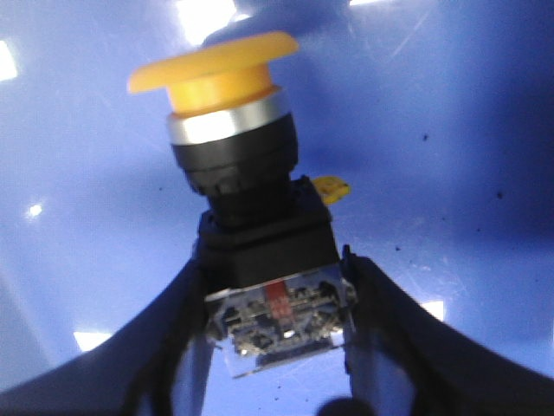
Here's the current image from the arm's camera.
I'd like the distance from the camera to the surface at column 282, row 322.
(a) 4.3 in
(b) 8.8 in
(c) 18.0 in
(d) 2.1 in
a
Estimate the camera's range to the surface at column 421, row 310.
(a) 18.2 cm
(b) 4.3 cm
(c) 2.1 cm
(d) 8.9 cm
d
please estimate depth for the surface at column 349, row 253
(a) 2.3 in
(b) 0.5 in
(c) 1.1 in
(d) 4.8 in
d
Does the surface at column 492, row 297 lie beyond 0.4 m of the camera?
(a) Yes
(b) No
b
